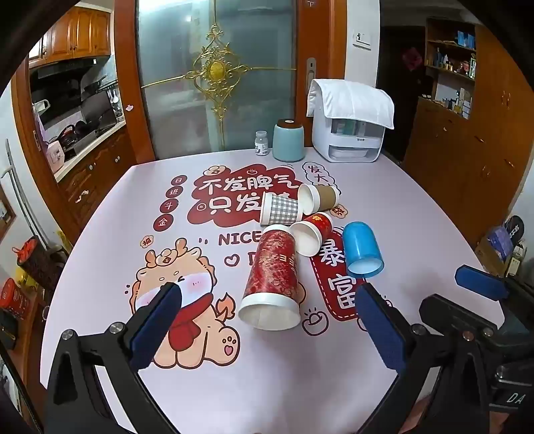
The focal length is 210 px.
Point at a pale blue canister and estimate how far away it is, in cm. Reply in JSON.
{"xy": [289, 140], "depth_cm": 64.6}
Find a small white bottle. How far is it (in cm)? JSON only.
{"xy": [261, 143], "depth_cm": 71.0}
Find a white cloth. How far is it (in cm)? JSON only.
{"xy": [353, 101], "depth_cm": 53.4}
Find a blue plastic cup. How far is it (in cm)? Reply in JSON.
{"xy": [362, 249], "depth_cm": 33.7}
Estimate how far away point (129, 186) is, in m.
0.62
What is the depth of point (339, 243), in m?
0.43
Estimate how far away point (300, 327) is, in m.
0.30
